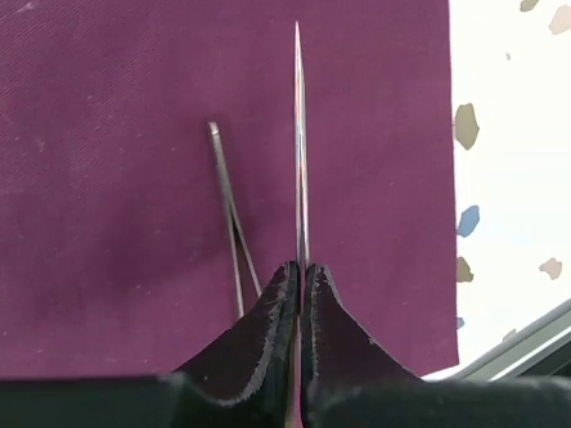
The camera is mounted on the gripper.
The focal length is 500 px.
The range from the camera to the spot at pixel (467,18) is 177 millimetres.
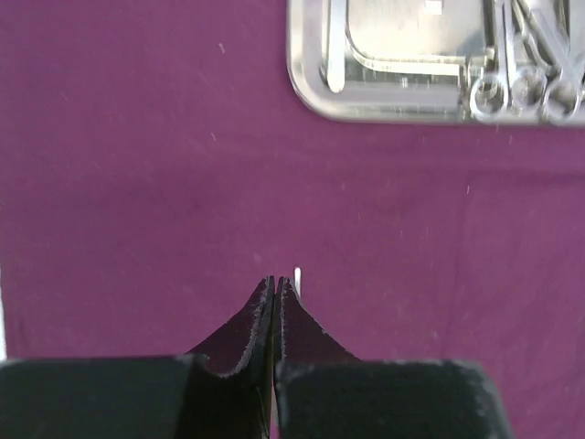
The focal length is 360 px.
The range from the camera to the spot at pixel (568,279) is 260 millimetres.
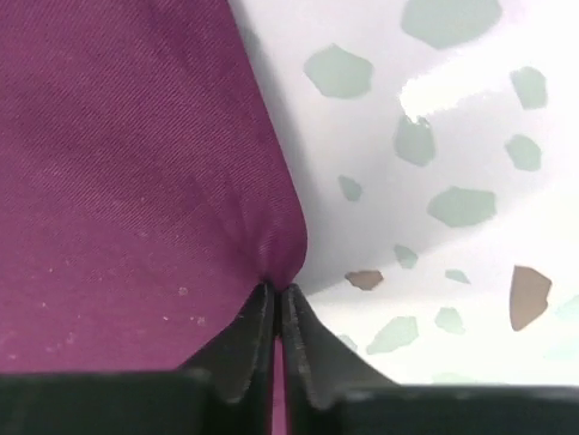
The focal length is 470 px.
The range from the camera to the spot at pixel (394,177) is 125 millimetres.
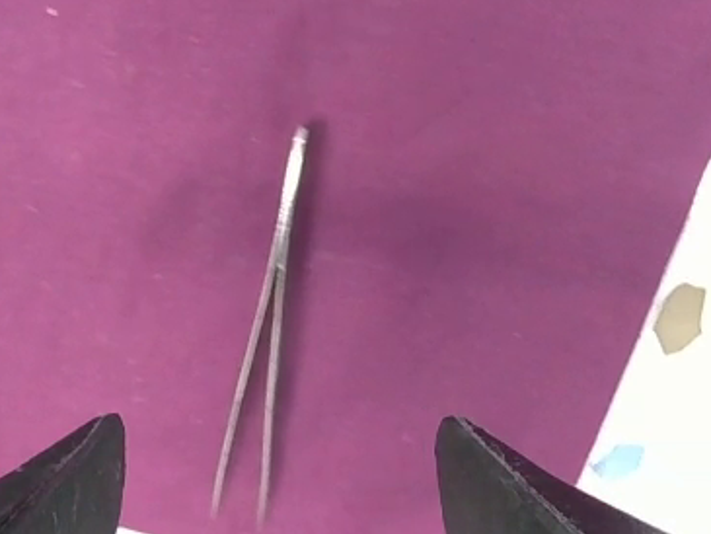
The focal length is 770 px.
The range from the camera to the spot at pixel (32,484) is 98 millimetres.
